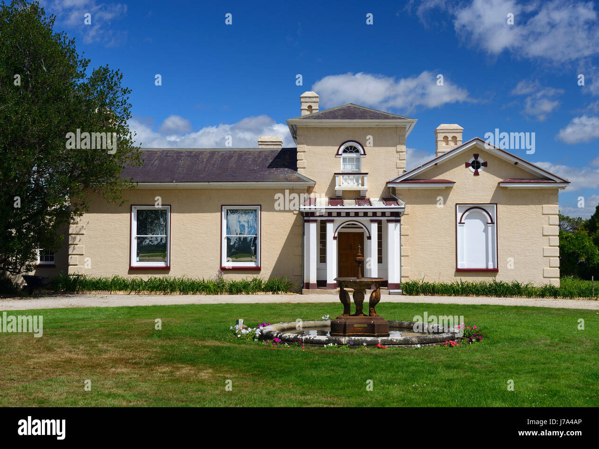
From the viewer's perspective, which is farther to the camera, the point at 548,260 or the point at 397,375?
the point at 548,260

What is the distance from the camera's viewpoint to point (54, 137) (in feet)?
55.4

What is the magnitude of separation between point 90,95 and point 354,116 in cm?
993

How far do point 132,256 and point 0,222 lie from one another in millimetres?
5001

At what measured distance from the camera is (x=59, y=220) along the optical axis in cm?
1905

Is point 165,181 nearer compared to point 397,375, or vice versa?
point 397,375

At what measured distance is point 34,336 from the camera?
980 cm

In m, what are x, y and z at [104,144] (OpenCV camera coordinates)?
(-6.65, -2.71, 17.92)

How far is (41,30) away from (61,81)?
178 centimetres

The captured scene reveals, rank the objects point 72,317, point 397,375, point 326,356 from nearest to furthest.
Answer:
point 397,375, point 326,356, point 72,317

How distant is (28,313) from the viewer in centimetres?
1311

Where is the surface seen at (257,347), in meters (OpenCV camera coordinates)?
(-0.72, 2.11, 9.02)

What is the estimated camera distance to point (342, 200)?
20655 mm

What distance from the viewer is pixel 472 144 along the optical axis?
2031 centimetres

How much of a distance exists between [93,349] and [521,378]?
6.56 m

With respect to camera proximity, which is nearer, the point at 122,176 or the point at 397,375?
the point at 397,375

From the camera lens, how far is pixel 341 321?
390 inches

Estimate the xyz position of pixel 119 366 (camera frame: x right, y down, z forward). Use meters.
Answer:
(-2.58, 2.03, 7.54)

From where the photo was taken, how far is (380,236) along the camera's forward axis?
21436 mm

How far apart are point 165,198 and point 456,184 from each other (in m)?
11.4

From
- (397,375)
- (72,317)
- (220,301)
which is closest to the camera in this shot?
(397,375)

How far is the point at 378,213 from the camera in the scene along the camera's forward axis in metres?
19.2

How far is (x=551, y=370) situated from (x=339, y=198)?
47.5 feet
